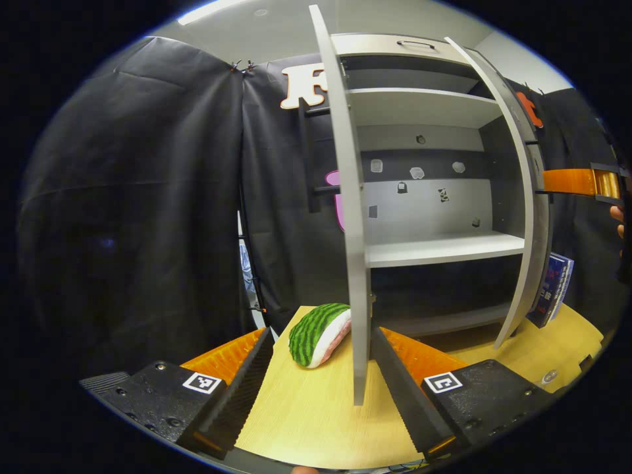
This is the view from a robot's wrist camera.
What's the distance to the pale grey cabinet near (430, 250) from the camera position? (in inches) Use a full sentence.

Looking through the camera, the pale grey cabinet near (430, 250) is about 16.4 inches away.

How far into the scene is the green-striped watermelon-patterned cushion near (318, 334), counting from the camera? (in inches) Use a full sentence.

The range from the camera to the green-striped watermelon-patterned cushion near (318, 334) is 18.3 inches.

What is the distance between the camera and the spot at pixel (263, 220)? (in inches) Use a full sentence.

Looking through the camera, the spot at pixel (263, 220) is about 28.0 inches away.

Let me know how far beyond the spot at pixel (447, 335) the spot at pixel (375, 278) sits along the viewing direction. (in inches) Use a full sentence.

Seen from the camera, the spot at pixel (375, 278) lies further off than the spot at pixel (447, 335) by about 7.1 inches.

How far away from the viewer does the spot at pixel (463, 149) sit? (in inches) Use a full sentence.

The image puts the spot at pixel (463, 149) at a depth of 20.6 inches.

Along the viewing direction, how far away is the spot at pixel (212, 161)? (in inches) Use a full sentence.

From where the picture was taken, the spot at pixel (212, 161) is about 22.3 inches away.

